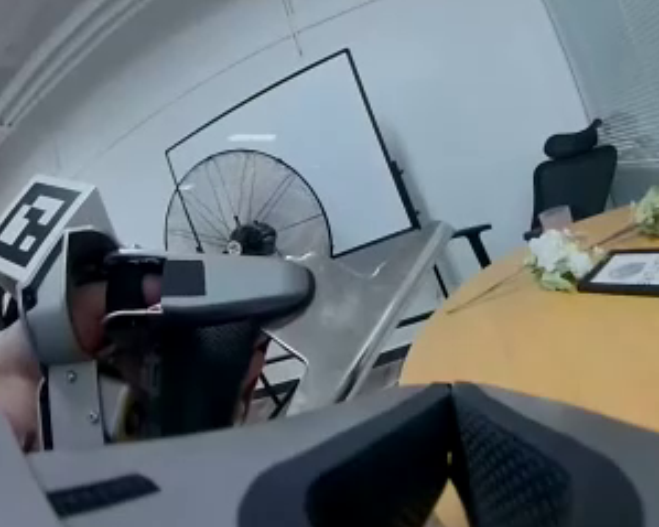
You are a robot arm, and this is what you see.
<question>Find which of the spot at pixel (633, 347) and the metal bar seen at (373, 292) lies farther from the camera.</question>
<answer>The spot at pixel (633, 347).</answer>
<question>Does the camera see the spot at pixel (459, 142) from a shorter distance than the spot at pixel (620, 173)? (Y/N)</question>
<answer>N.</answer>
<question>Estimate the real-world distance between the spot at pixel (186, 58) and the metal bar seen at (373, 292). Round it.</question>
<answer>2.56 metres.</answer>
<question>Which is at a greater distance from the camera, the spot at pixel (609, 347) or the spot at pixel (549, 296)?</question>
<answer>The spot at pixel (549, 296).</answer>
